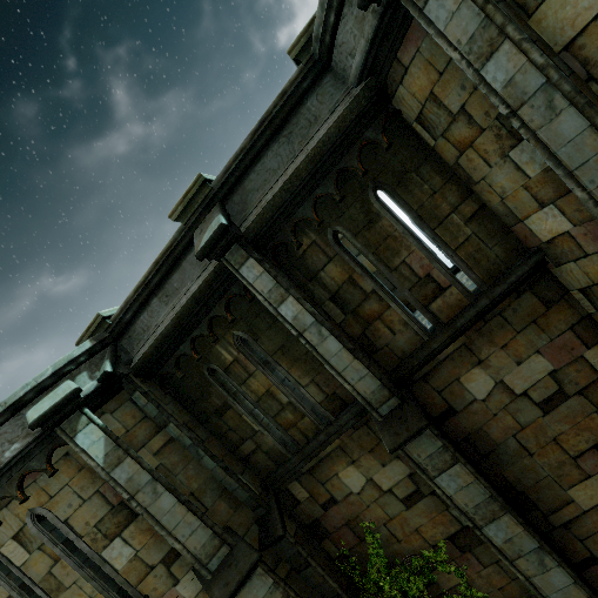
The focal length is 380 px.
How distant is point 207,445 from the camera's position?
758cm

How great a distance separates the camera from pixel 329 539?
24.5ft

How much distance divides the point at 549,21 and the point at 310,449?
7.01 metres

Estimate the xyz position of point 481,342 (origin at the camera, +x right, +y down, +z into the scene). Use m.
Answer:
(3.06, 0.74, 6.04)

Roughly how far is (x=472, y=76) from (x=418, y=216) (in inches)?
83.9

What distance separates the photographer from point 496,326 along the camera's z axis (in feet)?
19.4

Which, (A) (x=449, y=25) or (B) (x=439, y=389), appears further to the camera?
(B) (x=439, y=389)

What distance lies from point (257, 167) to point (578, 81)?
4.44 meters

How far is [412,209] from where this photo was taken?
19.7ft

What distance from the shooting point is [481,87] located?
13.8ft

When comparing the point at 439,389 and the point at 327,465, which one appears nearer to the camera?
the point at 439,389

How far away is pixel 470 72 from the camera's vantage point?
4182mm

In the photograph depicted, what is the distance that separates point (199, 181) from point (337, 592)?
315 inches

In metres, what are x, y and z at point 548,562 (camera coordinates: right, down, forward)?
(4.09, 4.33, 5.61)

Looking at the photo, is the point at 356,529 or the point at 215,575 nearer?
the point at 215,575

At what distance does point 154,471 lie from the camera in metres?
6.97

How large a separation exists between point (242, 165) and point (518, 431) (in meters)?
6.45

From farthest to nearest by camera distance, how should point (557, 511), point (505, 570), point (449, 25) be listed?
point (505, 570), point (557, 511), point (449, 25)

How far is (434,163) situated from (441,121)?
0.67m

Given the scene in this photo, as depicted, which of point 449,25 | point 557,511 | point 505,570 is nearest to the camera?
point 449,25

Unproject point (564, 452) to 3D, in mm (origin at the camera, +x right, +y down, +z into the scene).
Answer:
(4435, 2577, 5788)

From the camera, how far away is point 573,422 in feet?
18.7

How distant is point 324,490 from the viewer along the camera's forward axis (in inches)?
289
